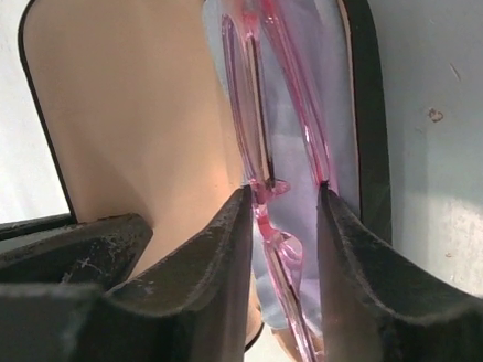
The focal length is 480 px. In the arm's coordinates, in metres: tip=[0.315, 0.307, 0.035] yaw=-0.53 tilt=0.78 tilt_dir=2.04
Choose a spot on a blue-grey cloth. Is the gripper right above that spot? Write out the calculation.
Blue-grey cloth: pixel (314, 18)
Going straight down, the gripper lands at: (285, 199)
Offset right in the picture ≈ 0.003 m
Offset up in the picture ≈ 0.056 m
Picture right, in the arm's axes = (cos(yaw), sin(yaw)) = (cos(-0.53), sin(-0.53)) = (0.863, -0.506)
Picture up, in the arm's axes = (-sin(yaw), cos(yaw)) = (0.506, 0.863)
Move = offset right · picture right + offset up · picture up = 0.003 · (0.863, -0.506) + 0.056 · (0.506, 0.863) = (0.031, 0.047) m
New position = tip + move = (0.315, 0.307) + (0.031, 0.047) = (0.346, 0.354) m
Distance to move = √(0.031² + 0.047²) = 0.056 m
Lined up (within 0.02 m)? 0.056 ≥ 0.02, so no
